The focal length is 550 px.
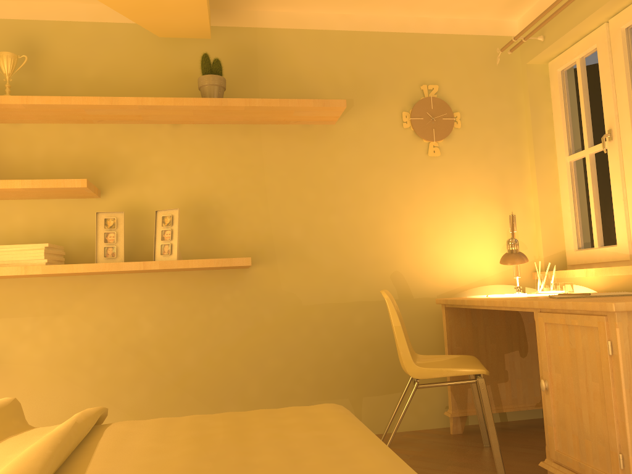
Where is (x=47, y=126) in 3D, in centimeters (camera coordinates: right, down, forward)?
(-140, -58, 286)

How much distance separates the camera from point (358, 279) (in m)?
3.06

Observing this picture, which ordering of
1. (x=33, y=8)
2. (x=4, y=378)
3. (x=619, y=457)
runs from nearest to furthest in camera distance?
(x=619, y=457), (x=4, y=378), (x=33, y=8)

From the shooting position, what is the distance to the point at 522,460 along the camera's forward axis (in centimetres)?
244

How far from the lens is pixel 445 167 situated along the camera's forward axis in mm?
3218

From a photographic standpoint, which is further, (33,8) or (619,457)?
(33,8)

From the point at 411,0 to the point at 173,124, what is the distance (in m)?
1.51

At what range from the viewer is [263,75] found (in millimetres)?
3087

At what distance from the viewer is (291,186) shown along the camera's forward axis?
10.00 feet

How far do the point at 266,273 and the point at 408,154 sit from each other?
1.08m

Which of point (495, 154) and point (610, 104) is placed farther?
point (495, 154)

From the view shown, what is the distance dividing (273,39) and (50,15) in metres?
1.19

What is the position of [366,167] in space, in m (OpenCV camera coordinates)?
(0.29, -0.40, 3.14)

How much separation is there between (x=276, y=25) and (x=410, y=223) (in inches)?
53.8

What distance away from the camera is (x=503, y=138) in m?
3.30

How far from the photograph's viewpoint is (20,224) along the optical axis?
110 inches

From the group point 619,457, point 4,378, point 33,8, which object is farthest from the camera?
point 33,8

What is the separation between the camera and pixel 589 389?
1800 millimetres

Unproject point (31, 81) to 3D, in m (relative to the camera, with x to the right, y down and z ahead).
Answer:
(-1.49, -0.82, 2.87)

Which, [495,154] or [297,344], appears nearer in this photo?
[297,344]

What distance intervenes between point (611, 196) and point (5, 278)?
10.2 ft

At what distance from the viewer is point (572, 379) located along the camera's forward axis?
1889 millimetres

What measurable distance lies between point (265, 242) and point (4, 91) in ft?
5.12
